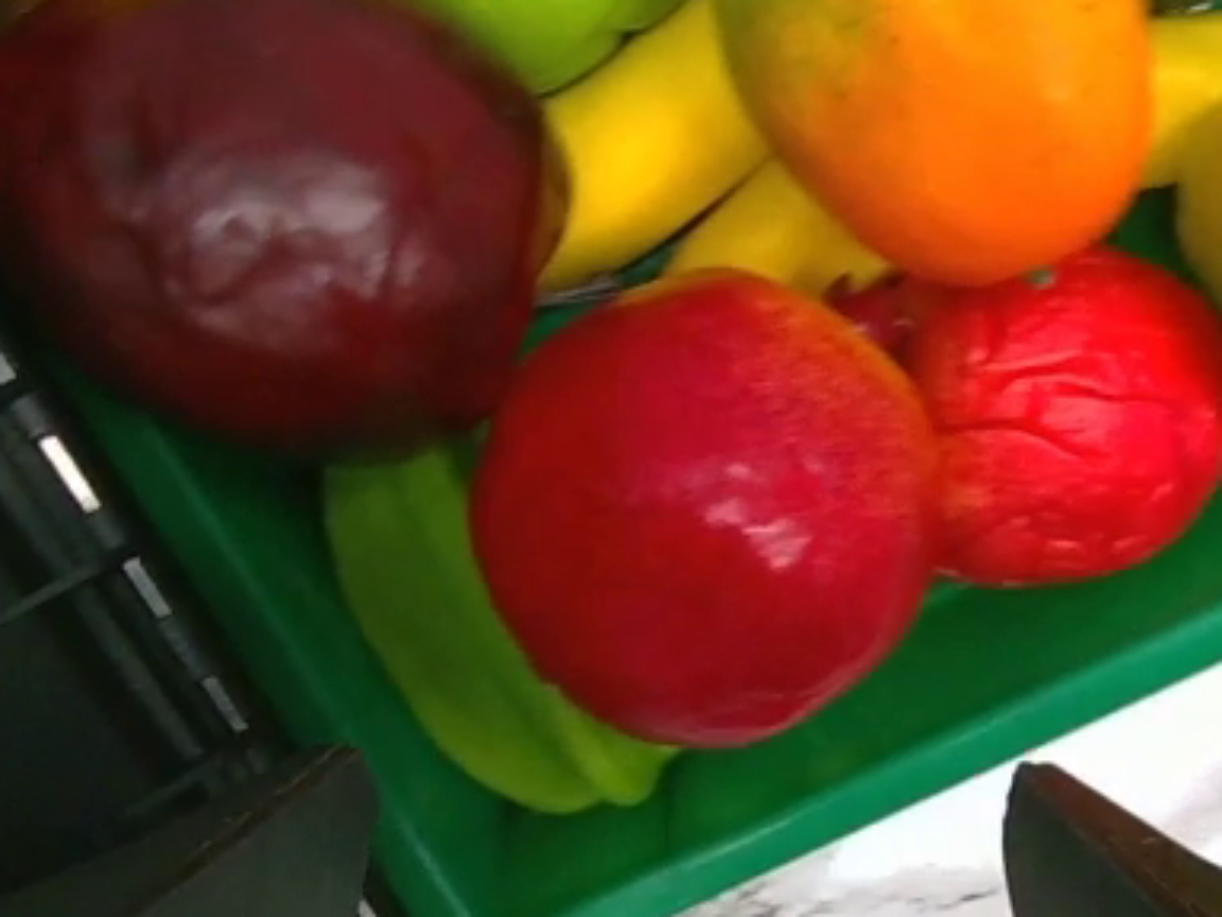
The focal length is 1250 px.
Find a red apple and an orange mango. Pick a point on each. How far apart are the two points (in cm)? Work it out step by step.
Red apple: pixel (704, 511), depth ≈ 17.0 cm
Orange mango: pixel (959, 49), depth ≈ 16.6 cm
Offset across the image ≈ 7.0 cm
Depth offset = 17.0 - 16.6 = 0.4 cm
Total distance = sqrt(offset across the image^2 + depth offset^2) = sqrt(7.0^2 + 0.4^2) = 7.0 cm
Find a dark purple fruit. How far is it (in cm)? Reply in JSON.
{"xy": [259, 176], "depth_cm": 15.4}
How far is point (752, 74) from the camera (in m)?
0.188
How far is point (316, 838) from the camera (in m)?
0.130
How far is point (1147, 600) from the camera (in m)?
0.230
